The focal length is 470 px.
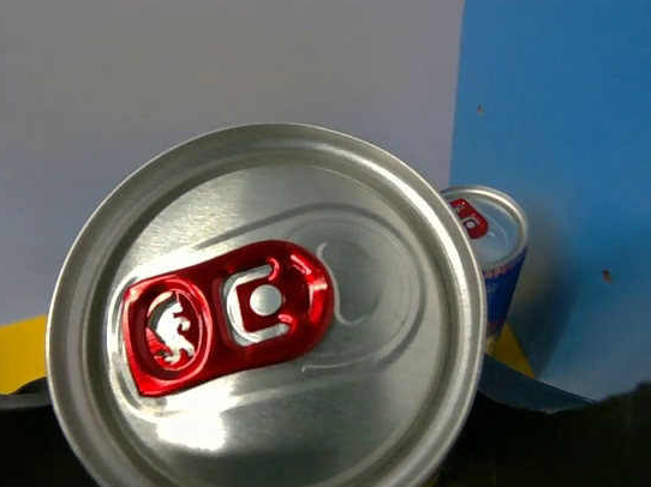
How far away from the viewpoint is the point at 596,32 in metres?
0.177

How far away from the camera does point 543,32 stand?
0.209 m

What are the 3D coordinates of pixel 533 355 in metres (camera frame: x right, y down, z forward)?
(0.138, 0.074, 0.312)

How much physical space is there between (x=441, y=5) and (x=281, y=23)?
0.115 metres

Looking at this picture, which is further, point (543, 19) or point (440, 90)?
point (440, 90)

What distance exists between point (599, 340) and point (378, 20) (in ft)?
0.821

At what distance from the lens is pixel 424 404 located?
0.033m

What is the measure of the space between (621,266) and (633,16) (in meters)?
0.101

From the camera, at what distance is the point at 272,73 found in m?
0.347

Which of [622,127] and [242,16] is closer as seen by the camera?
[622,127]

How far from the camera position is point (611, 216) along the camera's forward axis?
20.0 cm

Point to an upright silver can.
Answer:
[266, 330]

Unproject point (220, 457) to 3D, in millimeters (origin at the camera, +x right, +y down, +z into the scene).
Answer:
(-9, 19, 41)

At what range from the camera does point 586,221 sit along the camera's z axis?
0.718ft

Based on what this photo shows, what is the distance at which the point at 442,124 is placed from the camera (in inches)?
16.18

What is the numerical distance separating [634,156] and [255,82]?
10.08 inches

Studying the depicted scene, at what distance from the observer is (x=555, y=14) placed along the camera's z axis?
19.8cm

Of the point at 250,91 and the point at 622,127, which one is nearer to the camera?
the point at 622,127
